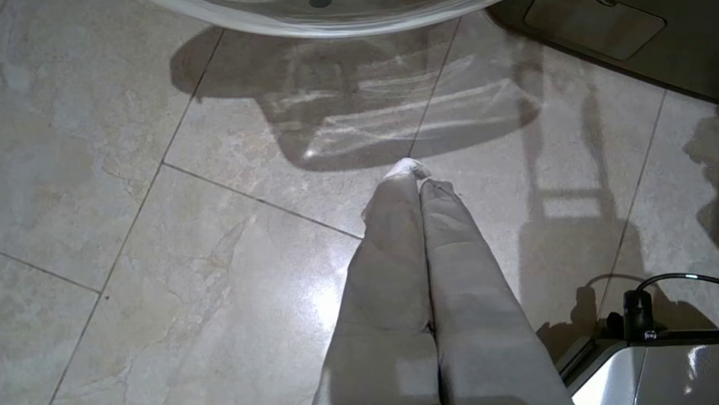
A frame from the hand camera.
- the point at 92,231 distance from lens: 0.70 m
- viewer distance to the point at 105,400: 0.66 m
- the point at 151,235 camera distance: 0.70 m
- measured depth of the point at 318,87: 0.75 m
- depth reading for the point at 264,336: 0.68 m
